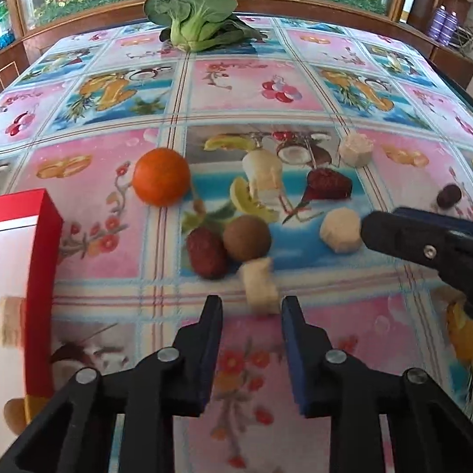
From the camera's viewpoint, on which side of the dark dried fruit at pixel (449, 196) is the brown round fruit at pixel (246, 238) not located: right or left? right
Using a heat-style depth colormap where near is light and far is dark, would the pale blocky chunk or the dark dried fruit at pixel (449, 196) be the darker patch? Answer the dark dried fruit at pixel (449, 196) or the pale blocky chunk. the dark dried fruit
Pushing it toward the image centre, which direction does the dark red wrinkled fruit at pixel (327, 184) go: right or left? left
Scanning the photo bottom row first and moving up, which gets encountered earlier, the pale blocky chunk or the dark dried fruit at pixel (449, 196)? the pale blocky chunk
To keep the part of the red-walled box at pixel (42, 255) in the shot while discarding one half, left or right, which half goes? right
